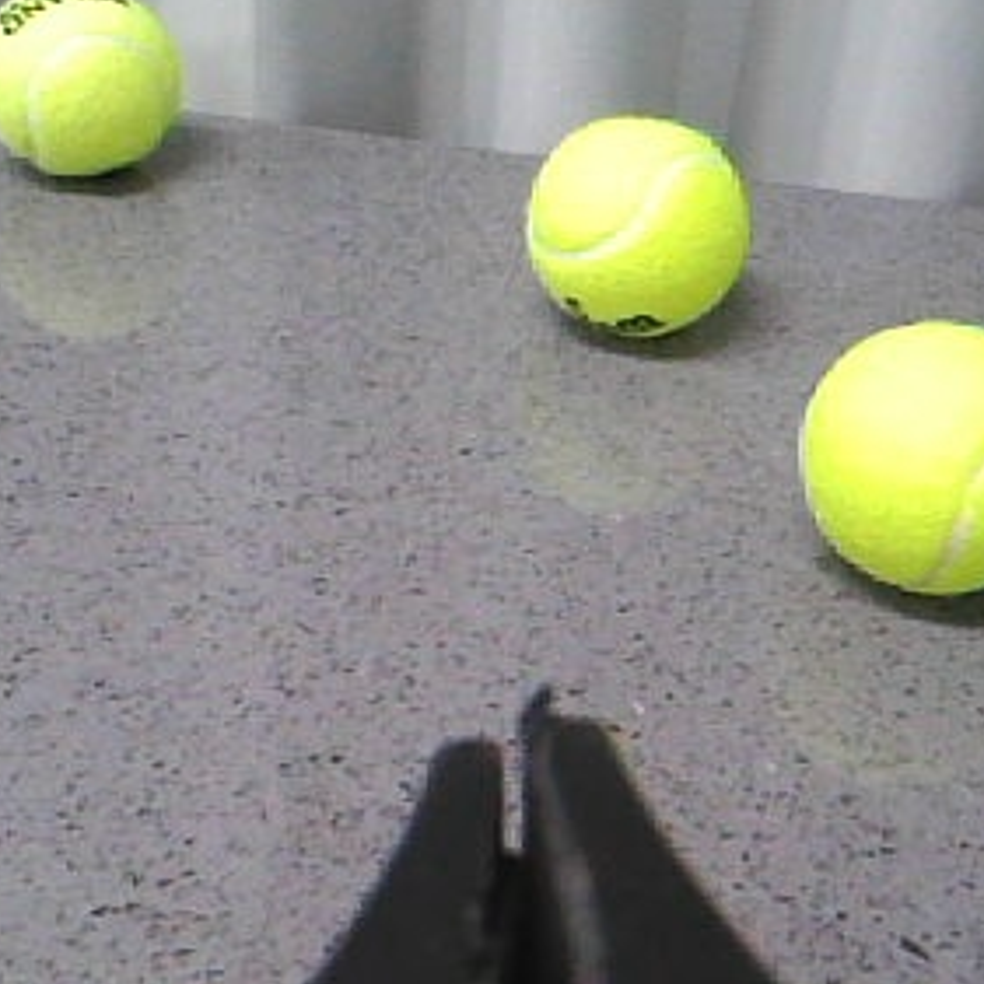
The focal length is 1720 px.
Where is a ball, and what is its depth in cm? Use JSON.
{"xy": [943, 446], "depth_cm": 39.6}
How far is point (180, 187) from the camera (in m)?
0.606
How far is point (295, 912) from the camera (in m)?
0.331
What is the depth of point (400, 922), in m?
0.088
